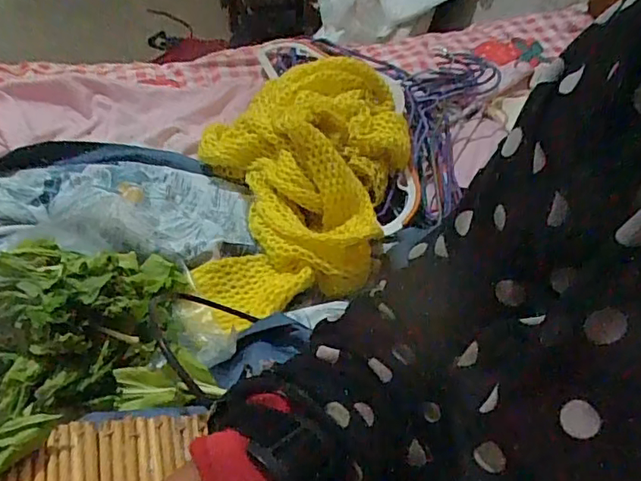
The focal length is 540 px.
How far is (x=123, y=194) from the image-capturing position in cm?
55.6

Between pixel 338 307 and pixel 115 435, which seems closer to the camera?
pixel 115 435

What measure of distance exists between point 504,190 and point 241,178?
40.7cm

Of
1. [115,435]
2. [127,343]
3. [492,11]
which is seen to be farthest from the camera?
[492,11]

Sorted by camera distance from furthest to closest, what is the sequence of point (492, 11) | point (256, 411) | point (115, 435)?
point (492, 11), point (115, 435), point (256, 411)

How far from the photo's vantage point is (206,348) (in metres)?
0.417

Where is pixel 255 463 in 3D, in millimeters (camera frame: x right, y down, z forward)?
(-28, 94, 224)

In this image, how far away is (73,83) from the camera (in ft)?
2.361

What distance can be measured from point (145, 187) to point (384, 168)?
10.25 inches

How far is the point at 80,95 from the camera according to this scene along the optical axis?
2.362ft

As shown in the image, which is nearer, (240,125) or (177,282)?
(177,282)

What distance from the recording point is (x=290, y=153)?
0.557 metres

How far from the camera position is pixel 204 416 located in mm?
302

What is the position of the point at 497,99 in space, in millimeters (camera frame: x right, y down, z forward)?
(236, -190, 755)

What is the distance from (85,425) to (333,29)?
1.711 meters

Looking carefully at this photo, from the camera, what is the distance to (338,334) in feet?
0.955

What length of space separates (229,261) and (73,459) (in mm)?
261

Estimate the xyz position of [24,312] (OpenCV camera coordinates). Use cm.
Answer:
(-21.5, 5.2, 38.2)

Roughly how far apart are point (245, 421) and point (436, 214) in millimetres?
426

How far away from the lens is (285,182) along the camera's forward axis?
551 millimetres

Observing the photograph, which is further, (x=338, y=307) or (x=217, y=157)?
(x=217, y=157)

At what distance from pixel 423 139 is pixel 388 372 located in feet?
1.561

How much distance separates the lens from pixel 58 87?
715mm
